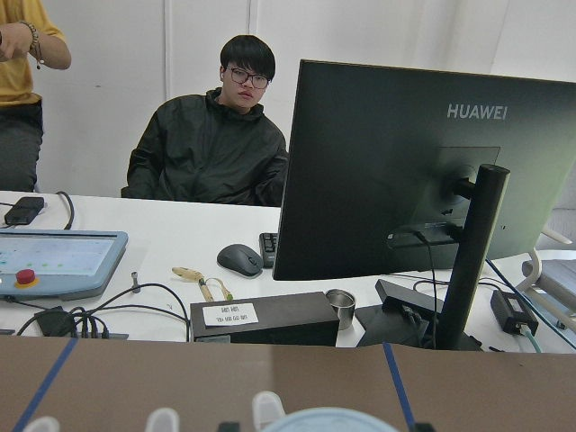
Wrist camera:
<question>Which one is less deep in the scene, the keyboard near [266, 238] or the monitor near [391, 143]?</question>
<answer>The monitor, by the look of it.</answer>
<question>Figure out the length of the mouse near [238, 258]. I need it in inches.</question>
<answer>Maybe 3.9 inches.</answer>
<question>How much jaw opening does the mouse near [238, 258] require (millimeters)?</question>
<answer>Best guess: 60 millimeters.</answer>
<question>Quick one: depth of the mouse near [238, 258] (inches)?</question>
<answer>The mouse near [238, 258] sits about 34.6 inches away.</answer>
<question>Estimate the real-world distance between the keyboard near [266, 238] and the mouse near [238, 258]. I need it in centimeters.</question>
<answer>12.4 centimeters or so.</answer>
